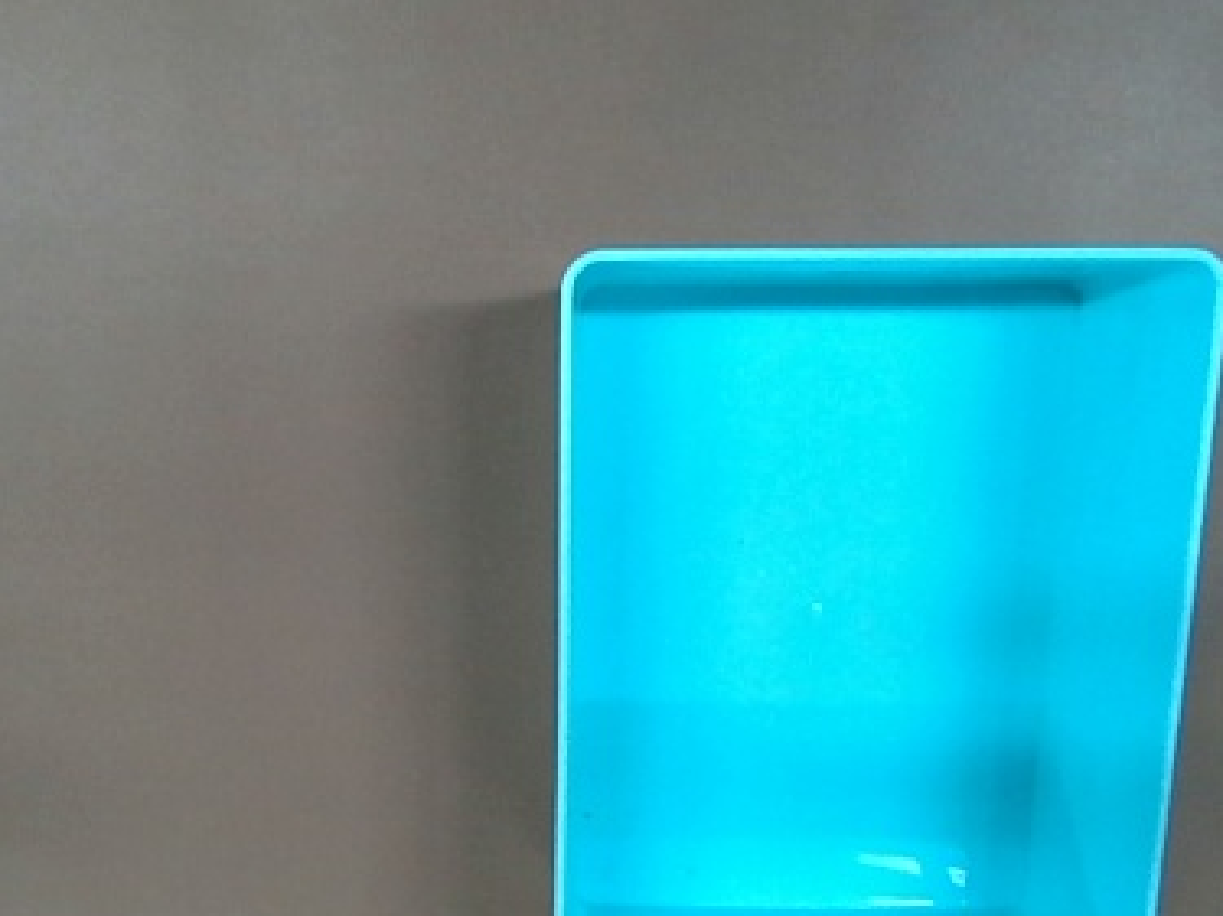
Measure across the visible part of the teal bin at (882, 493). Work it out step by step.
Physical size: about 24.5 cm
Opposite edges: (561, 640), (1184, 648)
Size in pixels = sqrt((1184 - 561)^2 + (648 - 640)^2) = 623 px
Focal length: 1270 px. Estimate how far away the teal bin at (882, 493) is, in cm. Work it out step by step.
Depth = focal length * physical size / size in pixels = 1270 * 24.5 / 623 = 49.9 cm
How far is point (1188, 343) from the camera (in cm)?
44.4
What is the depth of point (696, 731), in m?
0.575
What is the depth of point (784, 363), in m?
0.536
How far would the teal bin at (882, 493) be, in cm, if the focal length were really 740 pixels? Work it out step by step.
Depth = focal length * physical size / size in pixels = 740 * 24.5 / 623 = 29.1 cm
